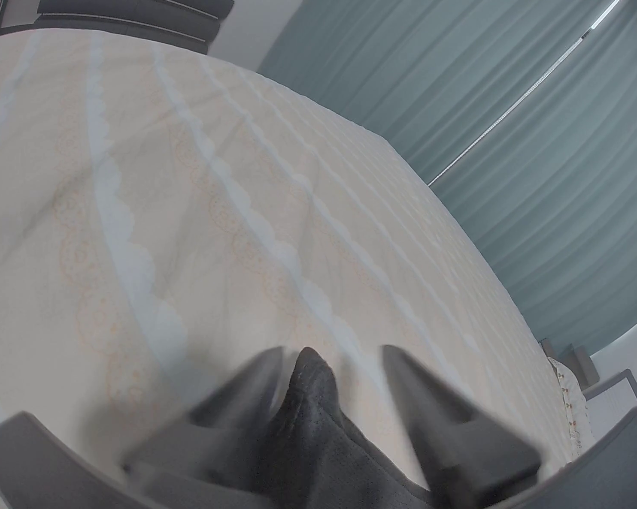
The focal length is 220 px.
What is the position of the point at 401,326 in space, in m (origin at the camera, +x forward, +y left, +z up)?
(0.163, -0.064, -0.057)

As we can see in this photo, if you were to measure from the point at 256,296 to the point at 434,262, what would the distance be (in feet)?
0.916

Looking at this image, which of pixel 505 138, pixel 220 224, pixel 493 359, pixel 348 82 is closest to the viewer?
pixel 220 224

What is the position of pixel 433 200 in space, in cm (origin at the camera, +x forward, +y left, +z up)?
(73.4, -42.0, 19.6)

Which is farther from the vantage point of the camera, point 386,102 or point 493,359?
point 386,102

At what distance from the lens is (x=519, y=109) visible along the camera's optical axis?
73.2cm

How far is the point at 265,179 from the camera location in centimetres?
16.6

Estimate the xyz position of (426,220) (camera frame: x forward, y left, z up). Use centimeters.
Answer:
(43.4, -22.7, 7.0)

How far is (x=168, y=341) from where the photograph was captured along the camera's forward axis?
0.231 feet

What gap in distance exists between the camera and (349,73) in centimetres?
115.1

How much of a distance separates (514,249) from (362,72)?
1406mm

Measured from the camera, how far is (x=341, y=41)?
109.0cm

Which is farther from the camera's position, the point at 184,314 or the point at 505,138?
the point at 505,138

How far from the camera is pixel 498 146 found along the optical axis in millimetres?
865

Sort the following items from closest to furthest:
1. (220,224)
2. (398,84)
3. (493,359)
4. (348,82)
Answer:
(220,224)
(493,359)
(398,84)
(348,82)

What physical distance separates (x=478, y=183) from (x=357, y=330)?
127.1 centimetres

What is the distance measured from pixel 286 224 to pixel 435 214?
1.828 feet

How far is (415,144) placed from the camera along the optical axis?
1.103 meters

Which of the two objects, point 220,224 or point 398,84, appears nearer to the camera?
point 220,224

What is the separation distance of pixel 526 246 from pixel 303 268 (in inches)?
55.44

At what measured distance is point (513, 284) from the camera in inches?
40.54

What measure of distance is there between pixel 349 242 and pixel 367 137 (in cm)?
59.6

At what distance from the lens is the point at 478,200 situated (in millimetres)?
1016
